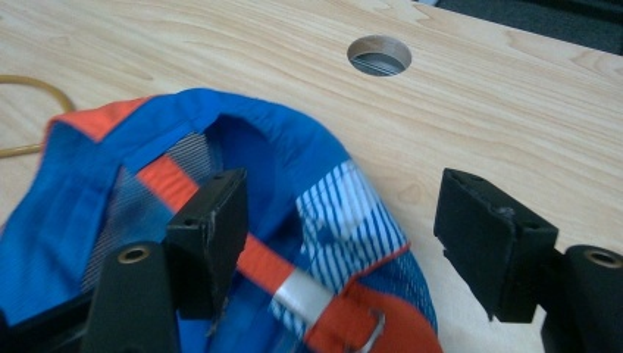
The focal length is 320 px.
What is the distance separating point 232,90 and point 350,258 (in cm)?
15.9

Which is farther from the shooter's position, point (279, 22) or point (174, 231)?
point (279, 22)

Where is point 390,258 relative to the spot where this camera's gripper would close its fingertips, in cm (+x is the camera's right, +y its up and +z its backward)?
(2.0, -2.3, -0.4)

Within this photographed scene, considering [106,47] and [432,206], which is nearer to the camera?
[432,206]

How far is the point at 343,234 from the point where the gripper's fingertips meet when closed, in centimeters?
3.1

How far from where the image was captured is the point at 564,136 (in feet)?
0.667

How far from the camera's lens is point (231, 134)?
148 millimetres

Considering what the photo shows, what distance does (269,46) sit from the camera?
257mm

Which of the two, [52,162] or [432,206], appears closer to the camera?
[52,162]

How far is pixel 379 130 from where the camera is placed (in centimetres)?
20.9

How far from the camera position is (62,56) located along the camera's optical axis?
0.836 feet

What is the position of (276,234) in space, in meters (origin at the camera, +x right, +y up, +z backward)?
(-0.016, -0.027, -0.149)

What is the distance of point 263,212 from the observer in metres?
0.154

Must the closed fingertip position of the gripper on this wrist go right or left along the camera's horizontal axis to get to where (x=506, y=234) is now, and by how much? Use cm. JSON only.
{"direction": "right", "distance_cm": 3.3}

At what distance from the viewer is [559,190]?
0.183 metres

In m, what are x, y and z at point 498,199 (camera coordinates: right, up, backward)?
(0.045, -0.006, -0.076)

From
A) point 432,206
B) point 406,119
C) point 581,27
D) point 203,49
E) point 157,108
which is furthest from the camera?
point 581,27

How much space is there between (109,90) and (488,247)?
10.26 inches

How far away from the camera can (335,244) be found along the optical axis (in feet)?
0.437

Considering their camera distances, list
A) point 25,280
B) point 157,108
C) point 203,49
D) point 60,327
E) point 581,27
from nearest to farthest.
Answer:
point 60,327, point 25,280, point 157,108, point 203,49, point 581,27

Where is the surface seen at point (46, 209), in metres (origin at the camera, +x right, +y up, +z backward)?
(-0.104, -0.013, -0.125)

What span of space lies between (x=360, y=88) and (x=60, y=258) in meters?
0.194

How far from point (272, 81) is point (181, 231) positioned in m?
0.186

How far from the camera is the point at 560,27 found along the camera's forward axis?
1.245m

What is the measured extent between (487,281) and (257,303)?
0.084 meters

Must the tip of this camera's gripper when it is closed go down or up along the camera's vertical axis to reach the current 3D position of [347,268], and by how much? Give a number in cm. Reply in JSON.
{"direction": "down", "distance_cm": 2.8}

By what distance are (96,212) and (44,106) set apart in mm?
143
